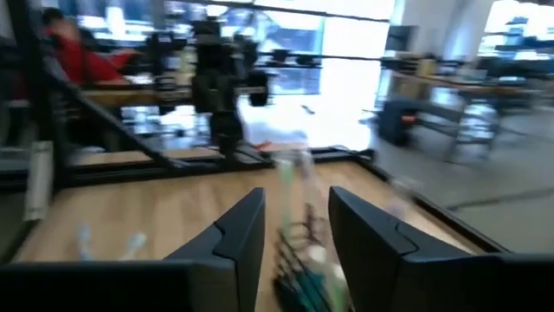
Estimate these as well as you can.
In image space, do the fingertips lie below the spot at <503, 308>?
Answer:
No.
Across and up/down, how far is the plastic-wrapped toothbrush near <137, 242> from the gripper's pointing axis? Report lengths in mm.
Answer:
Left by 232 millimeters, down by 234 millimeters.
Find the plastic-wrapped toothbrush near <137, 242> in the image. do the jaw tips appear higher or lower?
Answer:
Higher.
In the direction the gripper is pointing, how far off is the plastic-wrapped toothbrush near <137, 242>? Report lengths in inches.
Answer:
Around 10.7 inches.
